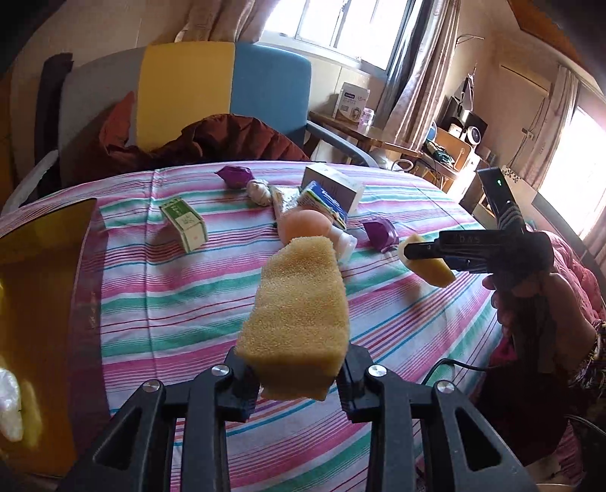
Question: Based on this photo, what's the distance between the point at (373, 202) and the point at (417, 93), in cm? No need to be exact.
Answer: Around 152 cm.

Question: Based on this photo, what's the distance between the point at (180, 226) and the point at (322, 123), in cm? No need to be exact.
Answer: Around 124 cm.

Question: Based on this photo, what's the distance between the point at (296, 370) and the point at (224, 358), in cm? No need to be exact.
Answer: Around 11 cm.

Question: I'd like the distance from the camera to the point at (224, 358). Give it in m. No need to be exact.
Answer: About 0.16 m.

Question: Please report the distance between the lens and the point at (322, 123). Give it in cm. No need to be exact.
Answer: It's about 116 cm away.

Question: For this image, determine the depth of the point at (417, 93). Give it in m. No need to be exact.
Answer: Roughly 1.18 m from the viewpoint.

